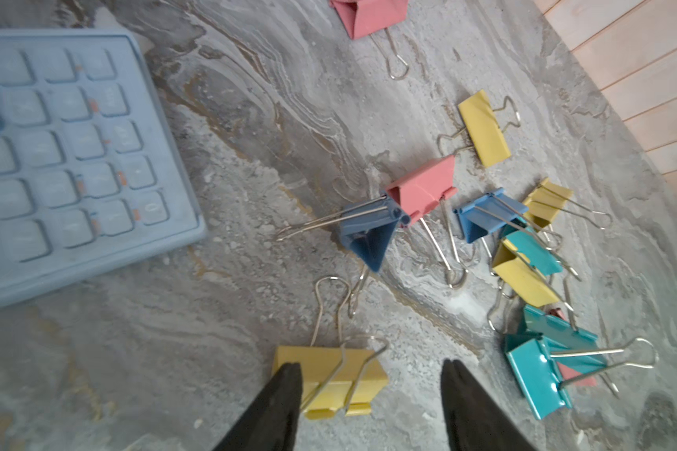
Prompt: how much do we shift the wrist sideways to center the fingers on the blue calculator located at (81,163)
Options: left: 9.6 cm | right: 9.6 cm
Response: left: 9.6 cm

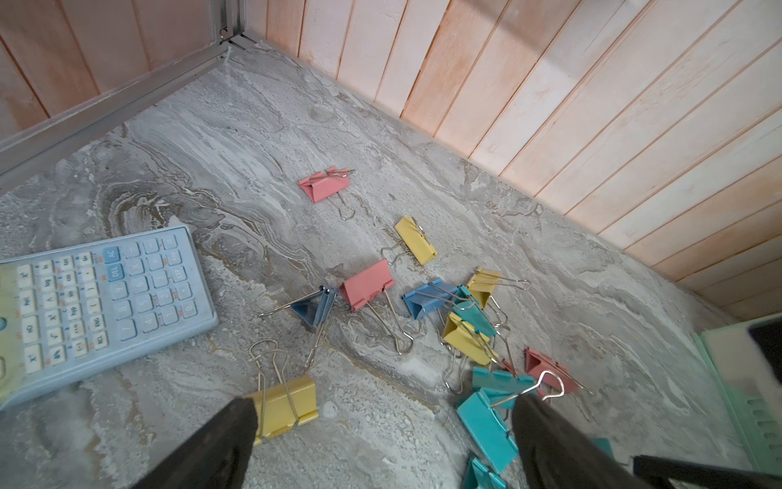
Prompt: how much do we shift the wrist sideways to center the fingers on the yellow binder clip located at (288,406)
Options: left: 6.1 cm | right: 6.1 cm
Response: left: 6.1 cm

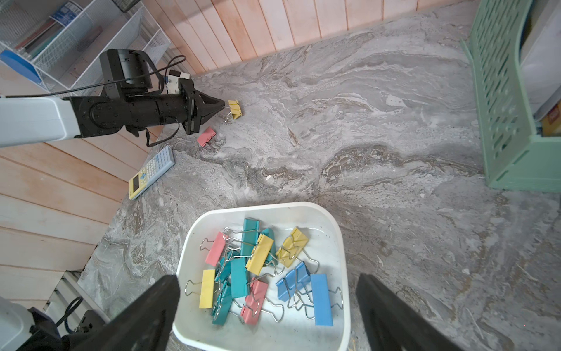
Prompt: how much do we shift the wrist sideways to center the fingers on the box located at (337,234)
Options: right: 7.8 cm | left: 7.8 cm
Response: right: 7.8 cm

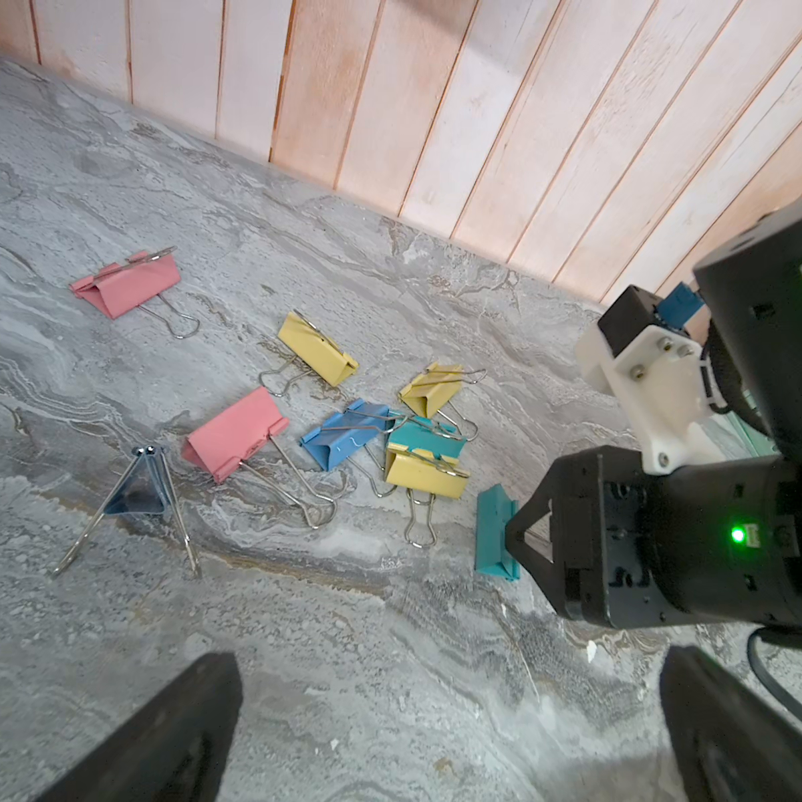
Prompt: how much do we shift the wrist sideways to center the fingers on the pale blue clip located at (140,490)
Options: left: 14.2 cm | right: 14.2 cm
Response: left: 14.2 cm

